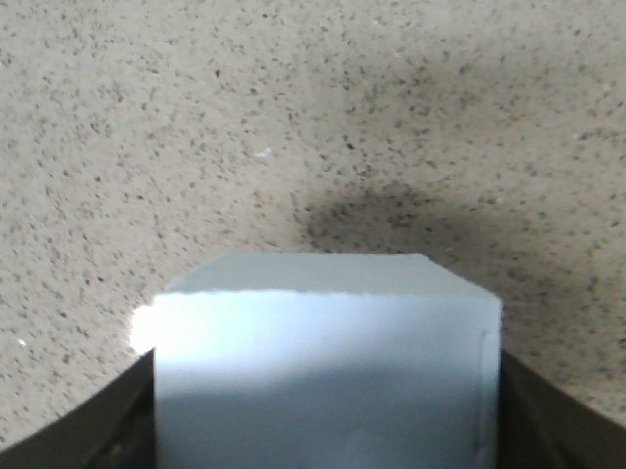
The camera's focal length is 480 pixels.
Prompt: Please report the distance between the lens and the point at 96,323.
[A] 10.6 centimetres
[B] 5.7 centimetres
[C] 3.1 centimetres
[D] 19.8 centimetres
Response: [D] 19.8 centimetres

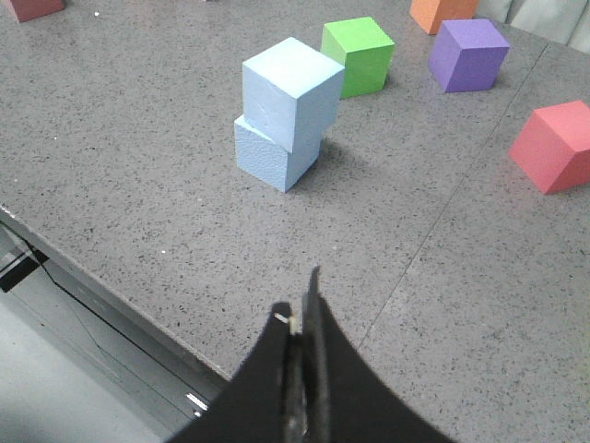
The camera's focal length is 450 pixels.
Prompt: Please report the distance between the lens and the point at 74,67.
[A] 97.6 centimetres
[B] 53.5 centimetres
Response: [B] 53.5 centimetres

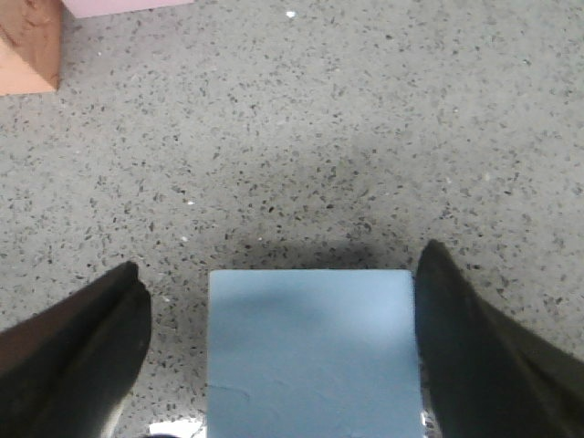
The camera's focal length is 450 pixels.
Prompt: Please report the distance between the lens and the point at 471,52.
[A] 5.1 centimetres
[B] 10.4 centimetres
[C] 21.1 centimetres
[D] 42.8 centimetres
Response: [C] 21.1 centimetres

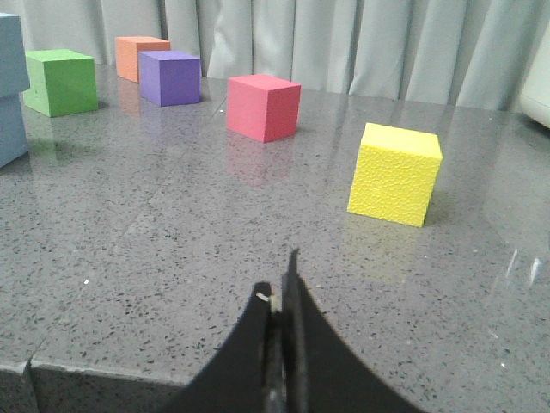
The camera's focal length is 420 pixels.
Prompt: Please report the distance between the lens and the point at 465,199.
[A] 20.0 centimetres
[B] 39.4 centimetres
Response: [B] 39.4 centimetres

